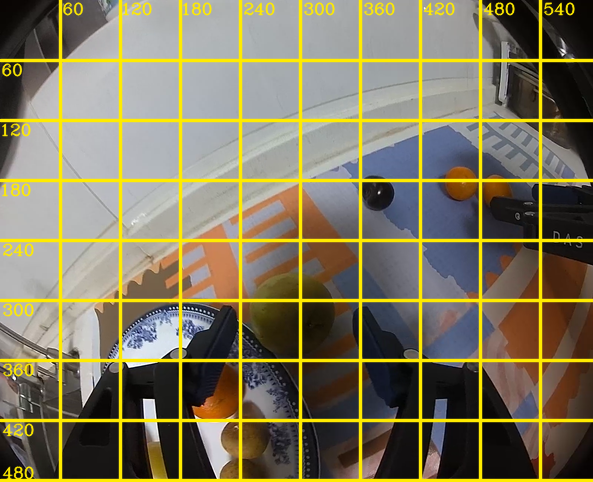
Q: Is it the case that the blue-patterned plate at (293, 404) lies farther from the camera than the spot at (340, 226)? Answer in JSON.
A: {"estimate": false}
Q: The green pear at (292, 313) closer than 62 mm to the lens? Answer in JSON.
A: {"estimate": false}
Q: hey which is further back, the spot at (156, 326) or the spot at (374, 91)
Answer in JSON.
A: {"estimate": "spot at (374, 91)"}
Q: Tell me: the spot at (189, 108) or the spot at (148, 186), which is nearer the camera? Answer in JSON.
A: {"estimate": "spot at (189, 108)"}
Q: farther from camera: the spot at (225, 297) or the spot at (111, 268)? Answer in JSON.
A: {"estimate": "spot at (111, 268)"}
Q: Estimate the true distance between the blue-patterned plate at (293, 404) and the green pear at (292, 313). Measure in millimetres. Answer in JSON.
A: {"estimate_mm": 55}
